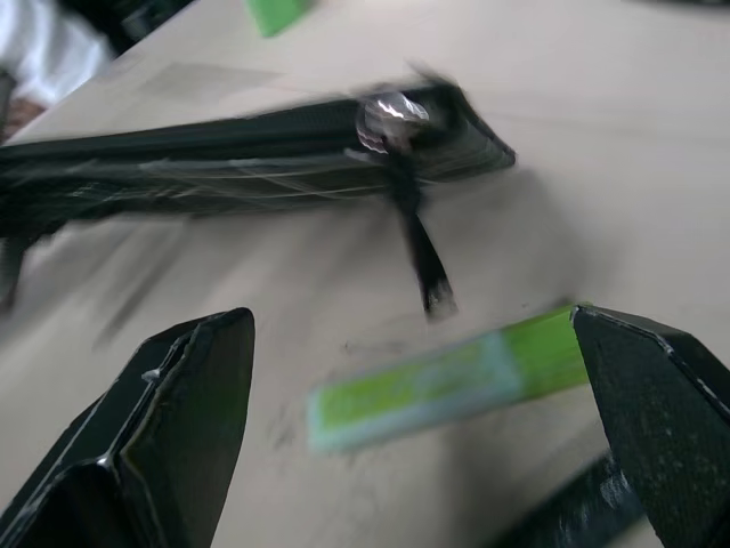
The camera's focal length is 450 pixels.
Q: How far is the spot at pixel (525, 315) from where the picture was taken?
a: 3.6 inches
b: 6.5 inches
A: b
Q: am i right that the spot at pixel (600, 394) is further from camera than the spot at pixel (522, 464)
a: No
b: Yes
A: a
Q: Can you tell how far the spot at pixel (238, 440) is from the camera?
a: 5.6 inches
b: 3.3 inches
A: b
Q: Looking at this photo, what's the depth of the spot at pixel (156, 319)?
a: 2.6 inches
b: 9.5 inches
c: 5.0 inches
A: b
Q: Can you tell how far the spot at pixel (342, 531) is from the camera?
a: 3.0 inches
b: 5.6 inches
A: b
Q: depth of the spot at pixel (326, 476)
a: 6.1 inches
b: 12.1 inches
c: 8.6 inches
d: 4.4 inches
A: a
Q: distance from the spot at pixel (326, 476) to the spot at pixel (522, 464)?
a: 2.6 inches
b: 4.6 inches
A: a
